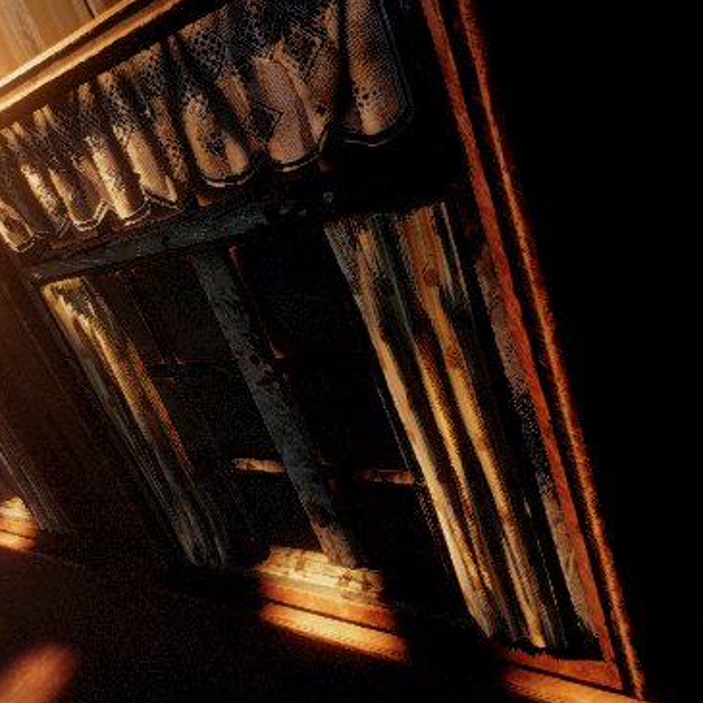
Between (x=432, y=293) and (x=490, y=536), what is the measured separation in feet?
1.94

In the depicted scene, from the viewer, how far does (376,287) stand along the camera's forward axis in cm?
117

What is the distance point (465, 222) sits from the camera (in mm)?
1010

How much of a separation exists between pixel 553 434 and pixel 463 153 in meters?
0.51

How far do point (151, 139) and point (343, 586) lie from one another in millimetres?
1288

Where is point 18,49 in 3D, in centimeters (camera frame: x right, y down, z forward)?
(-76, -69, 132)

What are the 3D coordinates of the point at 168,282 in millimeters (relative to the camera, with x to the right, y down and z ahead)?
(-4088, -1566, 13384)

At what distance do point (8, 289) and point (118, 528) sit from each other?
1127mm

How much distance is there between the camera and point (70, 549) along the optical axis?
8.39ft

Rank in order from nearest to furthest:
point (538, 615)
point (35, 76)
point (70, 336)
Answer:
point (35, 76)
point (538, 615)
point (70, 336)

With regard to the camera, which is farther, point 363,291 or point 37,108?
point 37,108

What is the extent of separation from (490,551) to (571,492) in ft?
1.04

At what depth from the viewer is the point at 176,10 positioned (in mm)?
1002

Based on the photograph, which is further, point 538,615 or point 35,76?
point 538,615

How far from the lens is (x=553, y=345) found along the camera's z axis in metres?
1.02

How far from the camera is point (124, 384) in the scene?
176 cm

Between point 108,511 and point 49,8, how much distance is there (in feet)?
5.93

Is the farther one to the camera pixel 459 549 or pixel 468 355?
pixel 459 549

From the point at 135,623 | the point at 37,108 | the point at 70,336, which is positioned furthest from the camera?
the point at 135,623

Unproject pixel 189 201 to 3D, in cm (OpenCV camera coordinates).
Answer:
(-33, -31, 123)

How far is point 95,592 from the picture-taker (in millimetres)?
2816

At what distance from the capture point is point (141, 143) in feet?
4.02

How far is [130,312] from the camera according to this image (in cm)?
1369
